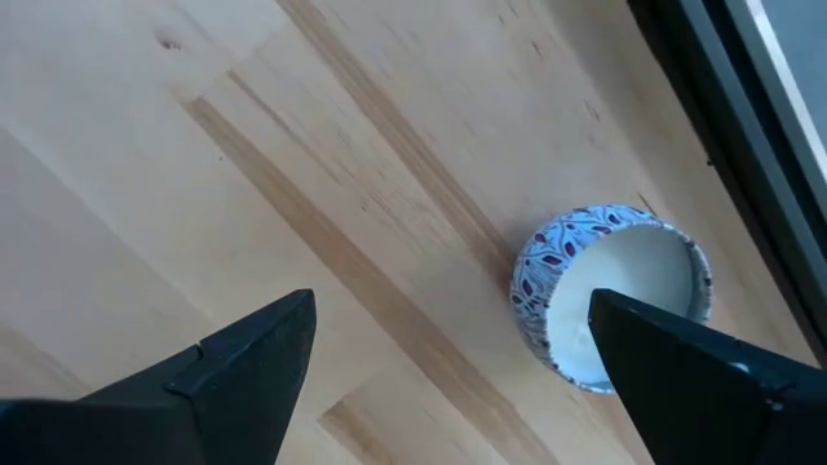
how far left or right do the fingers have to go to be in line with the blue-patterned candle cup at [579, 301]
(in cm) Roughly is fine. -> 4 right
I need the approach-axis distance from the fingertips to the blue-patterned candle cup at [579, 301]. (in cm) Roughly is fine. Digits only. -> 2
